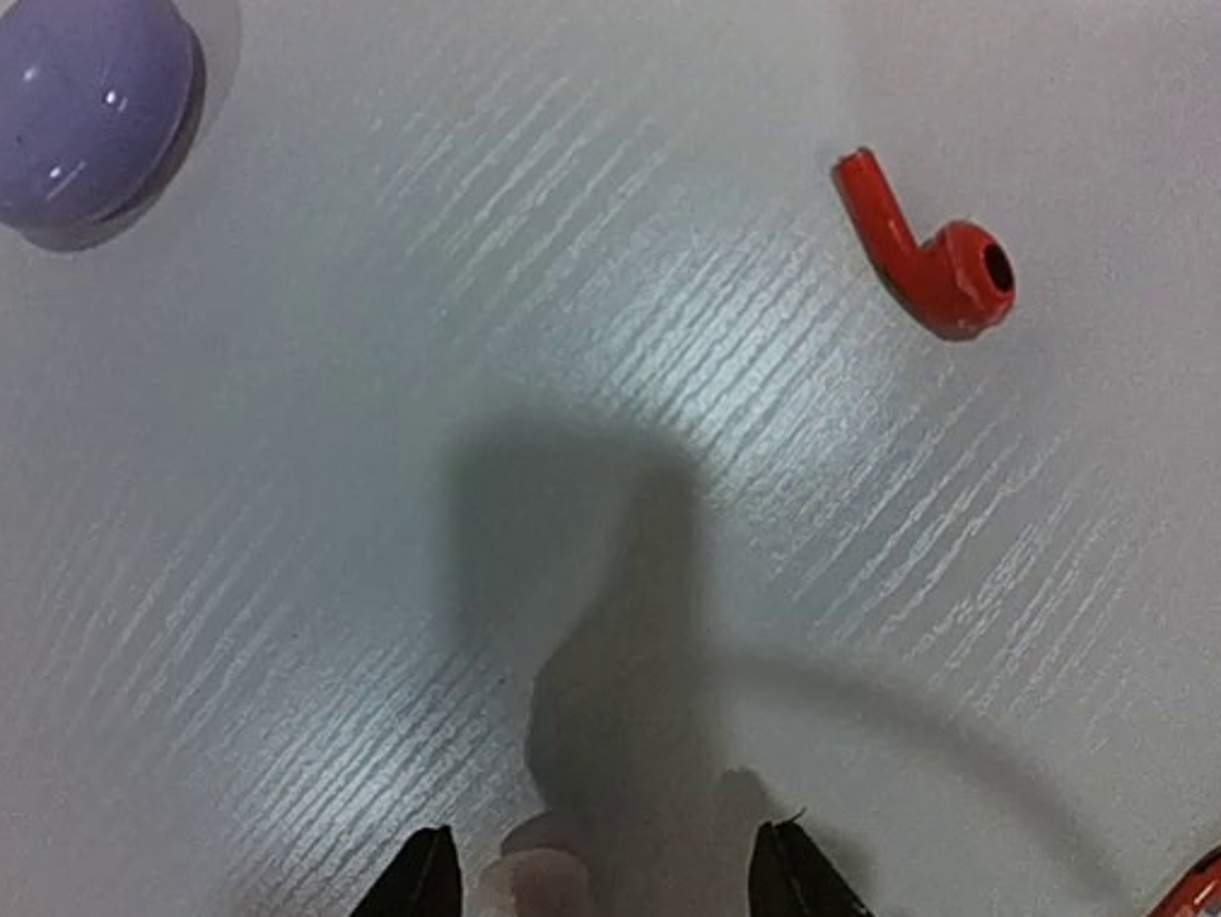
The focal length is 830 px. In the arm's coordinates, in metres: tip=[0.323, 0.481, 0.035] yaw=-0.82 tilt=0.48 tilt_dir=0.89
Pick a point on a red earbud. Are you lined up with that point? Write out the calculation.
Red earbud: pixel (954, 281)
Where the gripper would land: (614, 797)
Error right in the picture ≈ 0.048 m
Error up in the picture ≈ 0.073 m
Picture right, in the arm's axes = (cos(yaw), sin(yaw)) = (cos(-0.82), sin(-0.82)) = (0.682, -0.731)
Picture up, in the arm's axes = (-sin(yaw), cos(yaw)) = (0.731, 0.682)
Move = error right × picture right + error up × picture up = 0.048 × (0.682, -0.731) + 0.073 × (0.731, 0.682) = (0.086, 0.015) m
New position = tip + move = (0.323, 0.481) + (0.086, 0.015) = (0.409, 0.496) m
Length of the move = √(0.086² + 0.015²) = 0.087 m
Lined up (within 0.02 m)? 0.087 ≥ 0.02, so no
